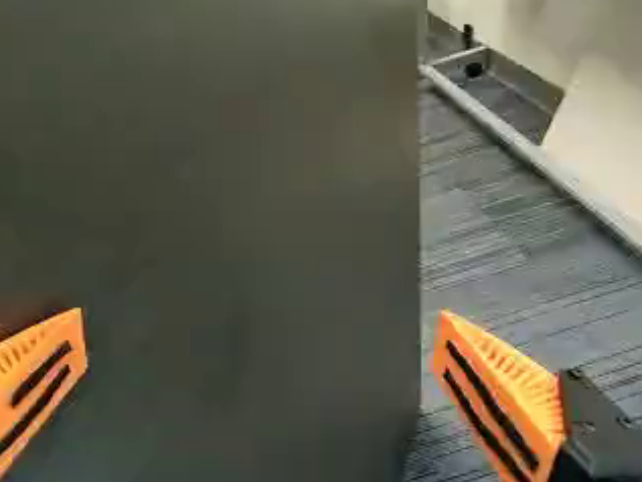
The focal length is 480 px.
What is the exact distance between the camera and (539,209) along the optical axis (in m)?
1.490

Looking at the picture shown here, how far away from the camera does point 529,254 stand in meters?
1.381

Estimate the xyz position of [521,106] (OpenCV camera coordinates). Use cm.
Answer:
(70.8, -49.3, 185.3)

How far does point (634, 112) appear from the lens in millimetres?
1263

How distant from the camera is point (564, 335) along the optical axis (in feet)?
3.978

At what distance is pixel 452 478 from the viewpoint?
3.347ft

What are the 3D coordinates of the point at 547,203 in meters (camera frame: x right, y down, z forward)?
(0.638, -0.114, 1.503)

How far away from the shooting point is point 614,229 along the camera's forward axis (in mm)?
1309

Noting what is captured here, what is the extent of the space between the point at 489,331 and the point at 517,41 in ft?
3.754

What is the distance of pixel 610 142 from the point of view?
1.353 m

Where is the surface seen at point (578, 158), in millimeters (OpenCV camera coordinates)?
(700, -234, 1457)

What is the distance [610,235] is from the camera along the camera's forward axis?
4.575ft

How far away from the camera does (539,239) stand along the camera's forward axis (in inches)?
55.58
